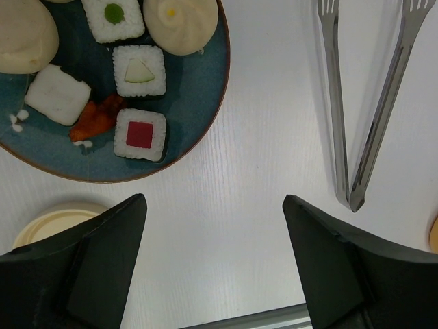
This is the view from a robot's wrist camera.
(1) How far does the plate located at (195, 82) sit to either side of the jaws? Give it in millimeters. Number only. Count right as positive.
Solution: -21
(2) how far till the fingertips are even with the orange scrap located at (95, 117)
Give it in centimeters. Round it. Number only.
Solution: 9
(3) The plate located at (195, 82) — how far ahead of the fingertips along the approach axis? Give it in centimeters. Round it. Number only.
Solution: 13
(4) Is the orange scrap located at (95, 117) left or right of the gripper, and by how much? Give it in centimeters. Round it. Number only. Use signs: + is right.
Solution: -10
